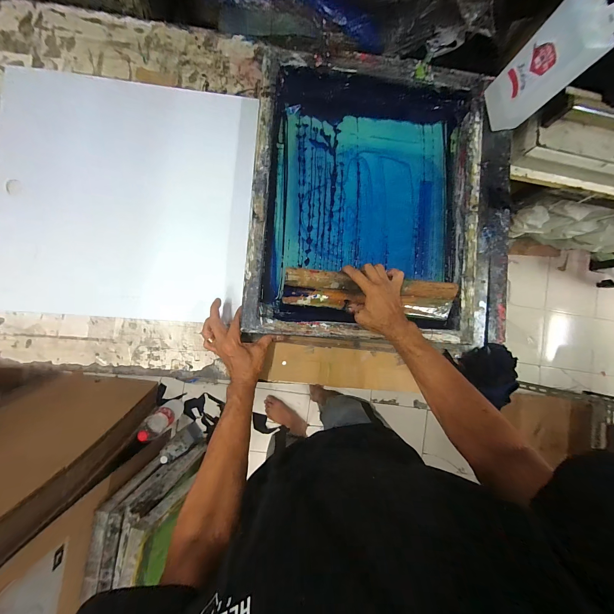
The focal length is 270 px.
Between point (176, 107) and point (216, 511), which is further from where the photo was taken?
point (176, 107)

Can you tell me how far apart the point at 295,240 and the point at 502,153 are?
0.495 meters

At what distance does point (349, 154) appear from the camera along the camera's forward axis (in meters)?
0.571

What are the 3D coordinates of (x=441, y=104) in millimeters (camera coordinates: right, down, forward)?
(281, -423, 571)

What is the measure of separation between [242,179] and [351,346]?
405mm

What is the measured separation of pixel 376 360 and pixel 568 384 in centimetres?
144.1

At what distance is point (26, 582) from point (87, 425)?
0.681 metres

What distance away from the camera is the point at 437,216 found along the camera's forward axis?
58.3 centimetres

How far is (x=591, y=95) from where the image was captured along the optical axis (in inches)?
22.00

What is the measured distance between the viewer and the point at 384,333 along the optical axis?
1.552 ft

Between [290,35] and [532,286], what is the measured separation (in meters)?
1.546

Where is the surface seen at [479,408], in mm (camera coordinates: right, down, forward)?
(236, 139, 373)

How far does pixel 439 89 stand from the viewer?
1.827 feet

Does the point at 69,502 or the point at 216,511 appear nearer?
the point at 216,511

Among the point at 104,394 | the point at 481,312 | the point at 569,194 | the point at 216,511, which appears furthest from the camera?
the point at 104,394

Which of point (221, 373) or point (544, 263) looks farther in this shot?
point (544, 263)

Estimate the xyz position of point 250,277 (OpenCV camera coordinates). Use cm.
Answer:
(-10.5, -5.5, 50.9)

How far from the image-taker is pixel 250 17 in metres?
0.720

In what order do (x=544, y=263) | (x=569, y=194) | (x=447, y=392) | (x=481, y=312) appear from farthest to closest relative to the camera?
(x=544, y=263)
(x=569, y=194)
(x=481, y=312)
(x=447, y=392)

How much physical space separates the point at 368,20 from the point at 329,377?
34.67 inches

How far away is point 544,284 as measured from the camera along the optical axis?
1.401 metres

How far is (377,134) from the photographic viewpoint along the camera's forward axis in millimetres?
577

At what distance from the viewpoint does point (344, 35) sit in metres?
0.723
